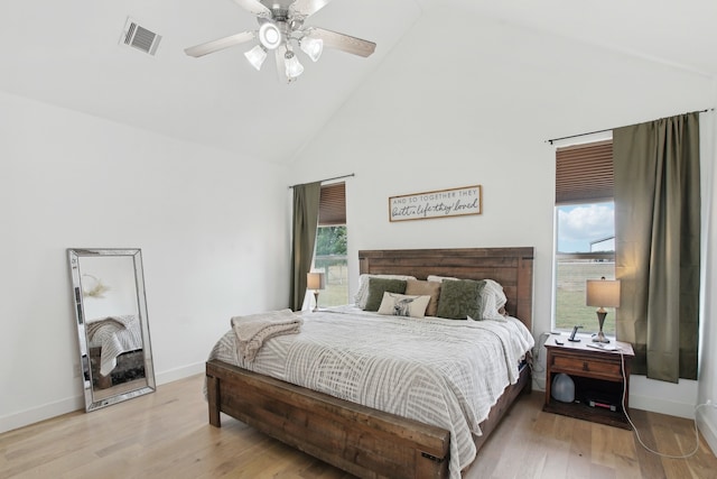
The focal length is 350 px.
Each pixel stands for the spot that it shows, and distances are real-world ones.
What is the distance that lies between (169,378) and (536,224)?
13.2ft

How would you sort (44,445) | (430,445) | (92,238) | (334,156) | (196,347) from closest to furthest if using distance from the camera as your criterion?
(430,445) < (44,445) < (92,238) < (196,347) < (334,156)

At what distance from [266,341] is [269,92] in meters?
2.81

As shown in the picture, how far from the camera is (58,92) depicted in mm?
2934

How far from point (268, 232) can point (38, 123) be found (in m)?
2.59

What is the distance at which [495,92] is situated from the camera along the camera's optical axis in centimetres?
351

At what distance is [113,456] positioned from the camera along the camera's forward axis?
236 centimetres

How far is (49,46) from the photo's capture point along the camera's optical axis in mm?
2625

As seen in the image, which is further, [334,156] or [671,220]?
[334,156]

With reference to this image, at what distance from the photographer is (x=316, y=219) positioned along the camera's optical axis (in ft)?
16.0

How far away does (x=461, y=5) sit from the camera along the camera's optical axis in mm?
3535

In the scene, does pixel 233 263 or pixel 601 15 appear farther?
pixel 233 263

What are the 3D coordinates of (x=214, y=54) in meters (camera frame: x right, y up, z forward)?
(-1.34, 1.72, 3.28)

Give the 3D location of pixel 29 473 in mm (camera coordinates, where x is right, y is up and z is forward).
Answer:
(-2040, -1453, 2186)

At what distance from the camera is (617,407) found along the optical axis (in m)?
2.72

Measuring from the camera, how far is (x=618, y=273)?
2.88 m

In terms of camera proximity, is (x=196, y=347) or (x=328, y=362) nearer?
(x=328, y=362)

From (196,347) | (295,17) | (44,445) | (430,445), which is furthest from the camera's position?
(196,347)

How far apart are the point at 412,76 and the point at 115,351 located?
419 centimetres

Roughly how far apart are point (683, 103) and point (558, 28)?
1.12 m

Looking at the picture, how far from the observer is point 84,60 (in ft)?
9.18

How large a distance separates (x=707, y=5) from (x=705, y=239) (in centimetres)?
159

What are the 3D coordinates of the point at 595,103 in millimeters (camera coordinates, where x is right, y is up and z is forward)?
(2026, 1159, 3012)
